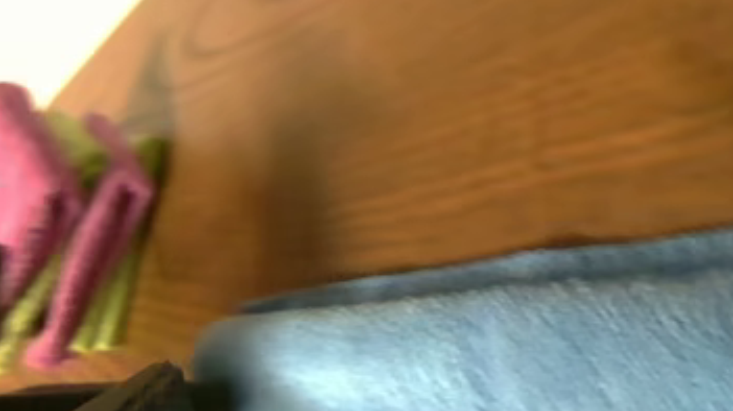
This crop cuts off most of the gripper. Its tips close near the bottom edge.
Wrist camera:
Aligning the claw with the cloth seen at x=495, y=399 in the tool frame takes 10 mm right and 54 mm down.
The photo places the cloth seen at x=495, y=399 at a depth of 169 mm.
